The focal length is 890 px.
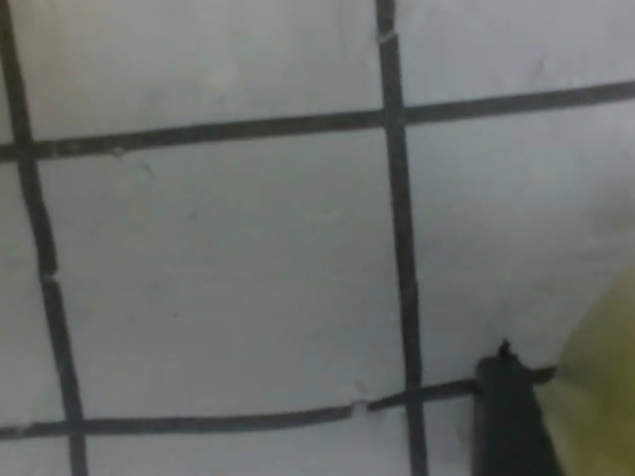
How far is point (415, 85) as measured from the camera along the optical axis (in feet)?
0.376

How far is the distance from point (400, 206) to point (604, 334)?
3.3 centimetres

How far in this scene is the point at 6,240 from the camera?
0.121 metres

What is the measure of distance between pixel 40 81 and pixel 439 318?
0.203 feet

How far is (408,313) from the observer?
0.123 m

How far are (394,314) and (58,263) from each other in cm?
4.6

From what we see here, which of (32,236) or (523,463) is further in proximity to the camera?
(32,236)

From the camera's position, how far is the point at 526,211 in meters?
0.119

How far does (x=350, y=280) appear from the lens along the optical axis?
122mm

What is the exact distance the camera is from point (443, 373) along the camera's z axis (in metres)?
0.125

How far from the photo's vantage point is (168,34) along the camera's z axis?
113mm

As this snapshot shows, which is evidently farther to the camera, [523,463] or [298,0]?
[298,0]

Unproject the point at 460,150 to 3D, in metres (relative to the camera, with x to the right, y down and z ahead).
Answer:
(0.019, -0.012, 0.117)

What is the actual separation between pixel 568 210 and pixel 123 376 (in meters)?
0.066

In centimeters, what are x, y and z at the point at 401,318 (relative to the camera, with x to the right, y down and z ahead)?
(1.2, 1.1, 12.3)

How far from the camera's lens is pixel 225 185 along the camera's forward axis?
118 mm

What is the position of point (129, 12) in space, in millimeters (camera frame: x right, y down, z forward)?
(-24, -29, 113)

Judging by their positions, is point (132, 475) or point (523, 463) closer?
point (523, 463)

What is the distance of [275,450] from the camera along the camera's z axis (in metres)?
0.129

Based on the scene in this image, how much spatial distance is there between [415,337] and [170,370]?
0.035 meters
